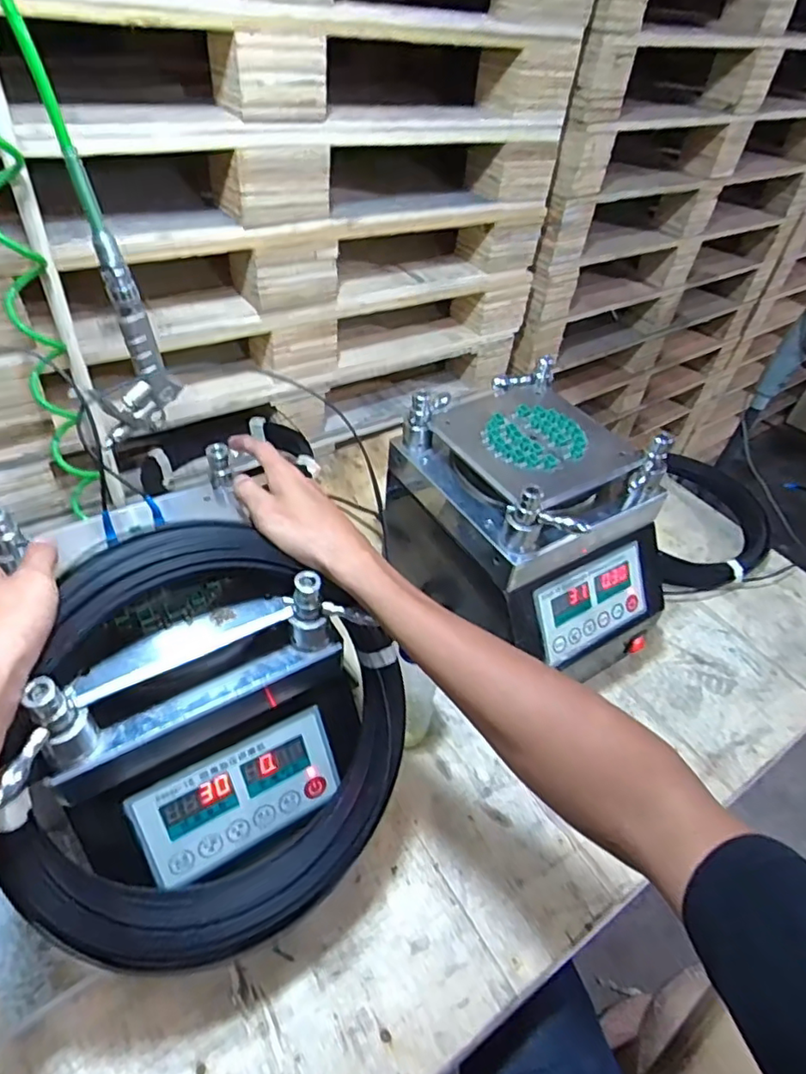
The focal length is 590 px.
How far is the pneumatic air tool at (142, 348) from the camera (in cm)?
51.7
